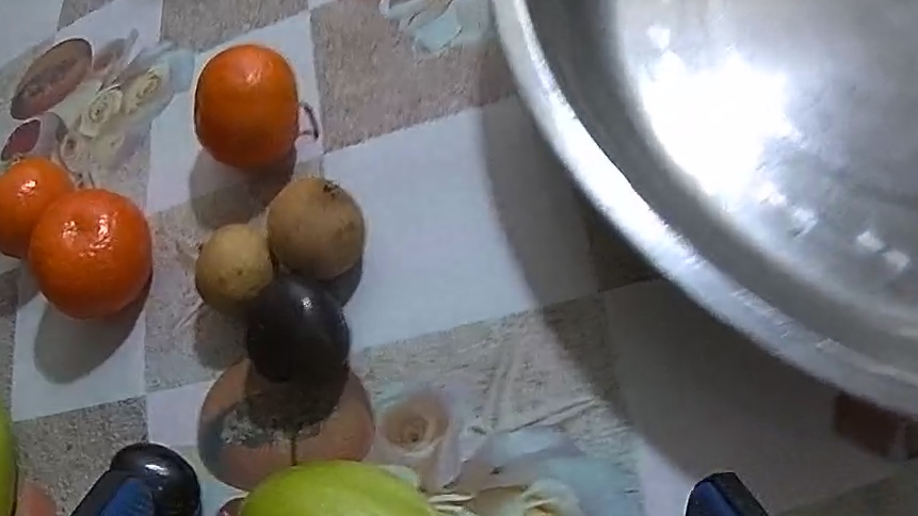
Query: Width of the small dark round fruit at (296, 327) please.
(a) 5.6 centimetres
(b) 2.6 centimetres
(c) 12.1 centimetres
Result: b
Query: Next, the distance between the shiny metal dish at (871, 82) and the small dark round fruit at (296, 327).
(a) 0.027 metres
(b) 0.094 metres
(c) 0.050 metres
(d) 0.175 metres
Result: d
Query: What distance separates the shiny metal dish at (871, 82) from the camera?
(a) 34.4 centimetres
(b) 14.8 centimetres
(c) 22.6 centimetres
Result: b
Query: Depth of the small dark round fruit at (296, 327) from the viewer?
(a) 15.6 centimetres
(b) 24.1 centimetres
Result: a
